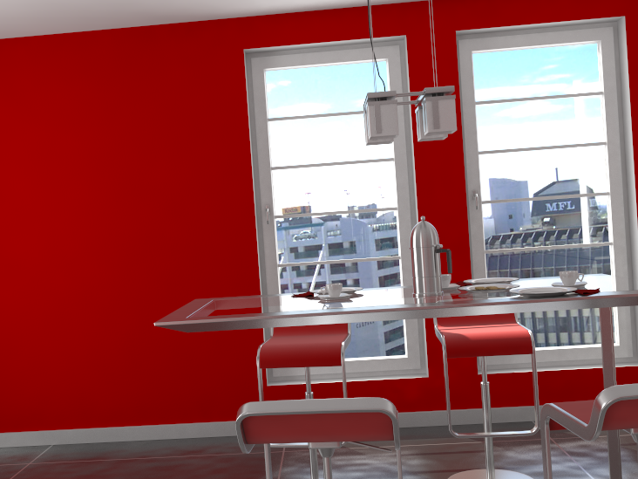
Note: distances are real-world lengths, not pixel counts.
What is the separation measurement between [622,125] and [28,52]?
374cm

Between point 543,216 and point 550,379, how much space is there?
996 mm

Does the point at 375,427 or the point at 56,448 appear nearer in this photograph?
the point at 375,427

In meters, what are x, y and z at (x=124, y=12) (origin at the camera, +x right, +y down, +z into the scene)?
(-1.14, -1.33, 4.47)

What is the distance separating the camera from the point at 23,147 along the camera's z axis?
481 centimetres

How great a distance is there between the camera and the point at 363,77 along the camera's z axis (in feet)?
16.1

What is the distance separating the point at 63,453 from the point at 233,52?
267cm

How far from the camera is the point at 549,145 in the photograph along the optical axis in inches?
193

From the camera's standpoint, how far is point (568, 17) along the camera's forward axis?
477 centimetres

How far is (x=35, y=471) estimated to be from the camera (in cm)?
428

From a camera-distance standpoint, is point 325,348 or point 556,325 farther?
point 556,325

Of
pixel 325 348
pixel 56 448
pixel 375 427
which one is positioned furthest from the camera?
pixel 56 448

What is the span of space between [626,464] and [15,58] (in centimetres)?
421

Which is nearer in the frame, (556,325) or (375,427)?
(375,427)

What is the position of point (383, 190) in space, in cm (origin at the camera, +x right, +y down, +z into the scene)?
(40, -31, 492)

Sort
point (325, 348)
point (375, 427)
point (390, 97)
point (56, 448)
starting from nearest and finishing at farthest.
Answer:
point (375, 427) < point (390, 97) < point (325, 348) < point (56, 448)

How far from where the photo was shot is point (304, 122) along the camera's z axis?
4.92m

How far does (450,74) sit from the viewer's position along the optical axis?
188 inches

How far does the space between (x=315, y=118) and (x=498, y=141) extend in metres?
1.15

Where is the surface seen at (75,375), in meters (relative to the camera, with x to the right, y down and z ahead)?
(-1.55, 0.87, 4.83)

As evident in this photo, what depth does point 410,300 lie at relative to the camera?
2.68 metres

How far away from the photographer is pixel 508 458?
13.4 feet

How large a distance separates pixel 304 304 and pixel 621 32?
3156mm
